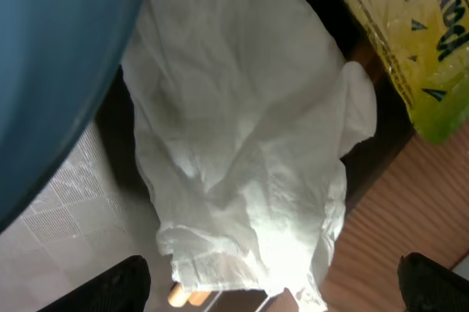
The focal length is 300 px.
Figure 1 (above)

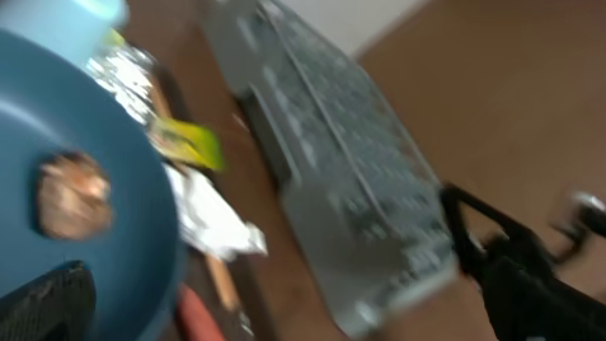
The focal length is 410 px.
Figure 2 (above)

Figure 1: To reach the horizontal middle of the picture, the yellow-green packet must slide left.
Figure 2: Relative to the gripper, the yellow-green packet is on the left.
